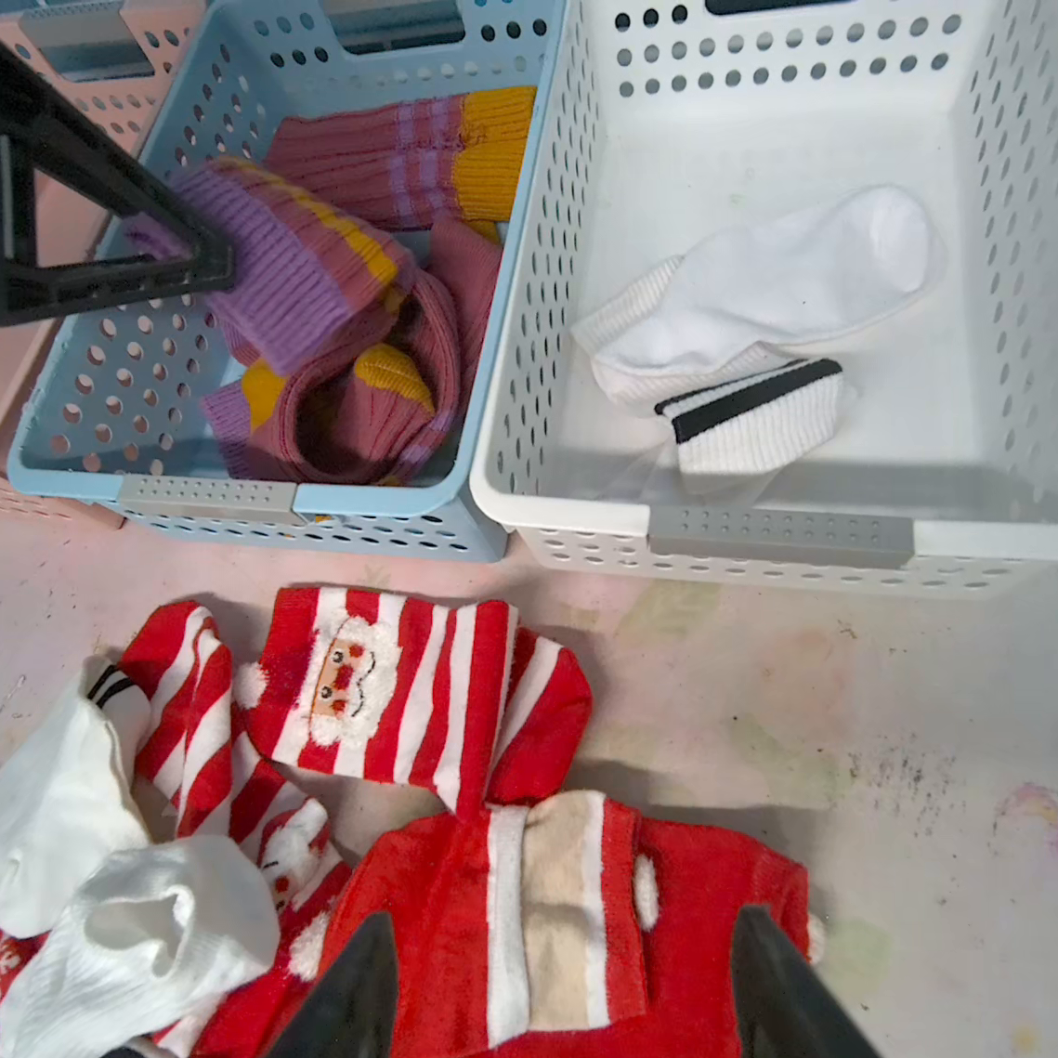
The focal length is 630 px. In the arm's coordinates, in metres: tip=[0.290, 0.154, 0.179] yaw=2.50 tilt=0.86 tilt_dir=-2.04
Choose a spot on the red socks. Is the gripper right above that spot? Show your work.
Red socks: pixel (398, 695)
Where the gripper would land: (630, 885)
Gap right in the image ~ -0.100 m
Gap up in the image ~ 0.070 m
Image right, in the arm's axes = (cos(yaw), sin(yaw)) = (cos(2.50), sin(2.50)) = (-0.801, 0.598)
Image up, in the arm's axes = (-sin(yaw), cos(yaw)) = (-0.598, -0.801)
Move = gap right * image right + gap up * image up = -0.100 * (-0.801, 0.598) + 0.070 * (-0.598, -0.801) = (0.038, -0.116) m
Target = tip + move = (0.290, 0.154) + (0.038, -0.116) = (0.328, 0.038) m
Distance to move = sqrt(0.038**2 + (-0.116)**2) = 0.122 m
Lined up (within 0.02 m)? 0.122 >= 0.02, so no
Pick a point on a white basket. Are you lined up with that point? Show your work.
White basket: pixel (805, 96)
Where the gripper would land: (630, 885)
Gap right in the image ~ 0.114 m
Gap up in the image ~ 0.377 m
Image right, in the arm's axes = (cos(yaw), sin(yaw)) = (cos(2.50), sin(2.50)) = (-0.801, 0.598)
Image up, in the arm's axes = (-sin(yaw), cos(yaw)) = (-0.598, -0.801)
Move = gap right * image right + gap up * image up = 0.114 * (-0.801, 0.598) + 0.377 * (-0.598, -0.801) = (-0.317, -0.234) m
Target = tip + move = (0.290, 0.154) + (-0.317, -0.234) = (-0.027, -0.080) m
Distance to move = sqrt((-0.317)**2 + (-0.234)**2) = 0.394 m
Lined up (within 0.02 m)? 0.394 >= 0.02, so no
